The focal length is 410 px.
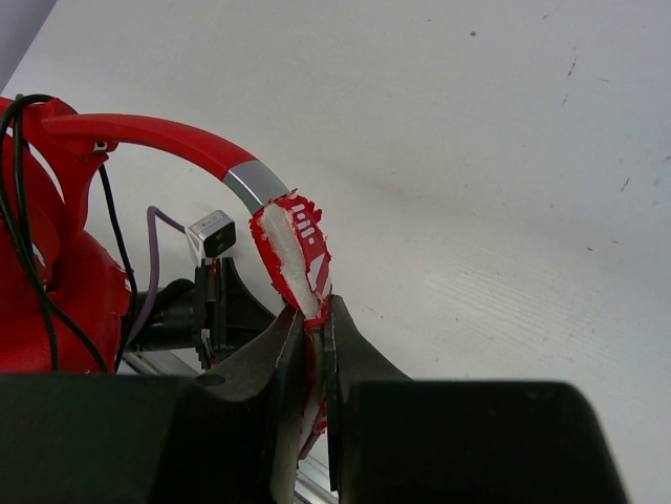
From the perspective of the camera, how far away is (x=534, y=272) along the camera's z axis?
1.258 feet

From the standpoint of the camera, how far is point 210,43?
576mm

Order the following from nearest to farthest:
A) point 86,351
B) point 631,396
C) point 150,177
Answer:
point 86,351 → point 631,396 → point 150,177

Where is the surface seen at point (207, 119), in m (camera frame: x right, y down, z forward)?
(-0.172, -0.185, 0.546)

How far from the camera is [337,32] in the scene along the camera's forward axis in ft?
1.687

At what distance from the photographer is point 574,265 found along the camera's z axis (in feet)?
1.228

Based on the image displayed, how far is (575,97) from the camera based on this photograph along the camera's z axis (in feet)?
1.339

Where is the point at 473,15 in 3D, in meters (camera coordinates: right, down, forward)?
(0.157, -0.276, 0.463)

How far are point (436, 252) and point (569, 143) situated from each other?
16.8 cm

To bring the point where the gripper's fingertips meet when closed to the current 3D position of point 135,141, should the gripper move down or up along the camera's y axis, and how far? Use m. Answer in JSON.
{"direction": "up", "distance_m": 0.053}

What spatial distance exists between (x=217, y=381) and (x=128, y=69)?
687mm

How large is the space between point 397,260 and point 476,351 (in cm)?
11.6

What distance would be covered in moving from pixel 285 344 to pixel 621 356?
362 mm

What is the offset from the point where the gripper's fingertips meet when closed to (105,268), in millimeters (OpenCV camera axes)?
(-99, -12, 36)

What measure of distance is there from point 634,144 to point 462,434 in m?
0.458

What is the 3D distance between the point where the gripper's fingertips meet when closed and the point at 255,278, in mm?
331

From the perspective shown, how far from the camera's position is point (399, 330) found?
1.340 ft

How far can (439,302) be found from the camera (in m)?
0.403

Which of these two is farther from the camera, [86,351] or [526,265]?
[526,265]

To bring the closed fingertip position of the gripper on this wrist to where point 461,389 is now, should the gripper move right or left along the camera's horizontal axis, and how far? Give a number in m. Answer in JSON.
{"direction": "right", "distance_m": 0.017}

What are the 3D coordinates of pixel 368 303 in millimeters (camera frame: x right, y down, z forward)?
(34, 47, 424)

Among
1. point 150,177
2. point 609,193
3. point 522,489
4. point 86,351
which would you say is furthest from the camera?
point 150,177

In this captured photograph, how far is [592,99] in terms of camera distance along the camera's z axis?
402 millimetres

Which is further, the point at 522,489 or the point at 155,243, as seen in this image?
the point at 155,243

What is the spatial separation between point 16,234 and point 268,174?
0.091 meters

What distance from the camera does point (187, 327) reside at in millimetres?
367

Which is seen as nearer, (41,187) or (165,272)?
(41,187)
